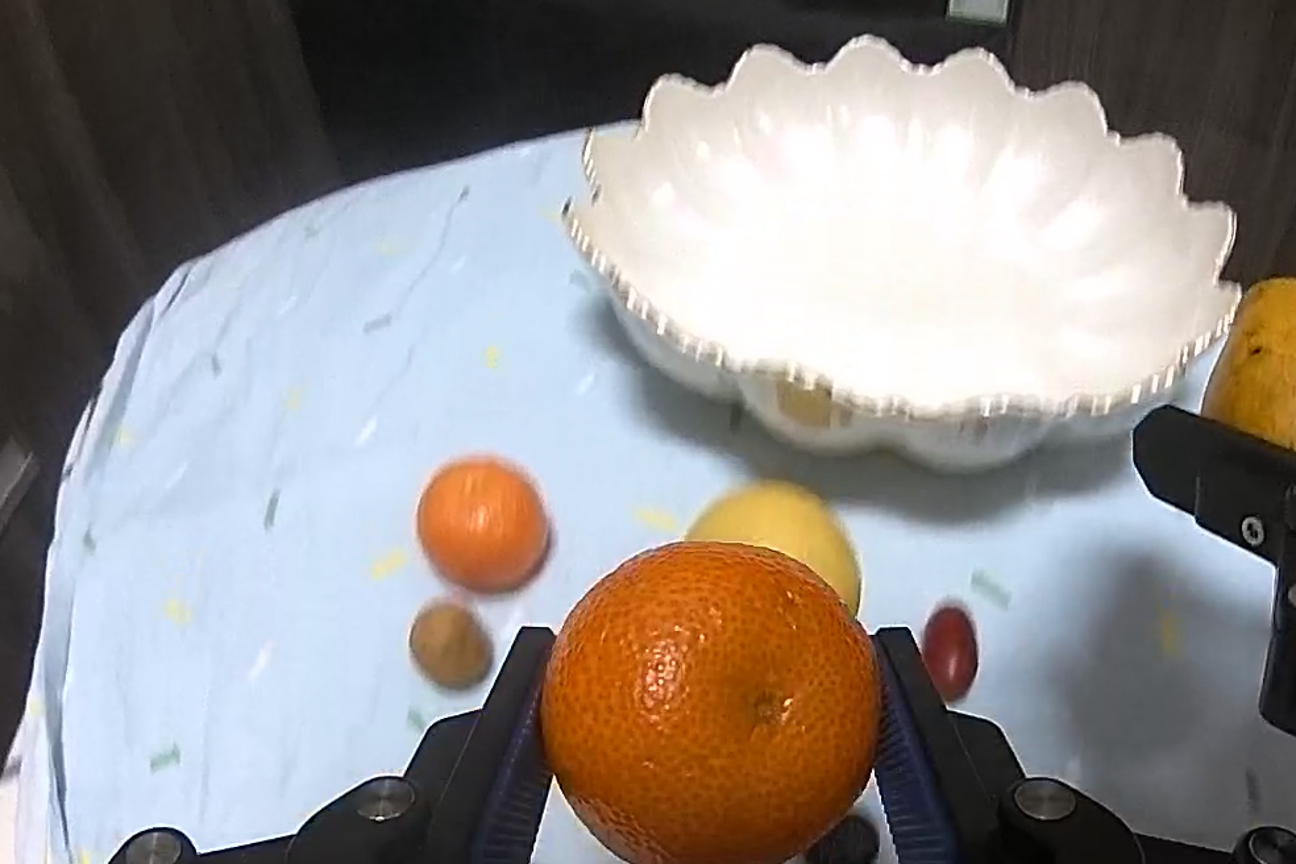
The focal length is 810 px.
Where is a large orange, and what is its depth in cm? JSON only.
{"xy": [710, 701], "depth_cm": 9.0}
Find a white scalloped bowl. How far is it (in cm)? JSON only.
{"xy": [871, 249], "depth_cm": 37.8}
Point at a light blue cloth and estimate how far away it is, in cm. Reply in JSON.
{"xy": [243, 577], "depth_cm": 26.9}
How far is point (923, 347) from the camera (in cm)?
32.9
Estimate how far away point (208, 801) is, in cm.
21.0
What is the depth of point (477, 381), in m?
0.337
